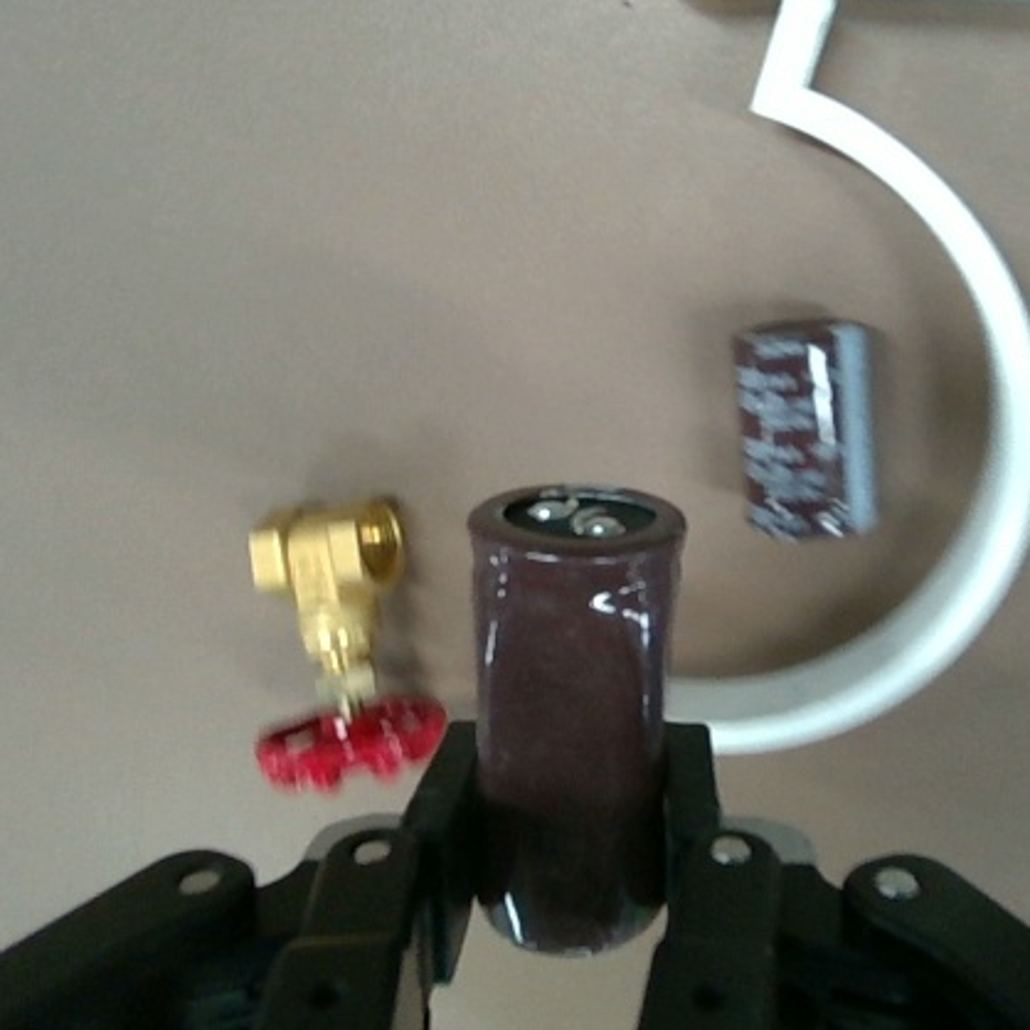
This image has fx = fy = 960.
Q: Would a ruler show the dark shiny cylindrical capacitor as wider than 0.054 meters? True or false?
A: false
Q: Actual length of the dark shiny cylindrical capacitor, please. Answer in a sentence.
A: That's around 0.066 meters.
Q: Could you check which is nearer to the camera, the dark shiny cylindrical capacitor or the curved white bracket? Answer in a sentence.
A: I'd say the dark shiny cylindrical capacitor.
